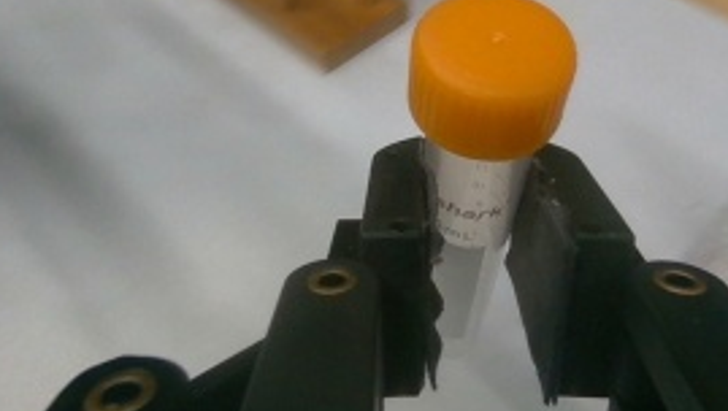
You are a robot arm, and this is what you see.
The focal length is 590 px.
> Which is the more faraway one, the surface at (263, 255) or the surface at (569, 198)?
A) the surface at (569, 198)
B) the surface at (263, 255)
B
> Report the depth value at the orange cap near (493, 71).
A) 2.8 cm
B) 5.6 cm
B
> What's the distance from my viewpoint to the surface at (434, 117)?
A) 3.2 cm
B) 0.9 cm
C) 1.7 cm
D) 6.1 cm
D
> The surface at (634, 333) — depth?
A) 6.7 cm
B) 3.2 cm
A
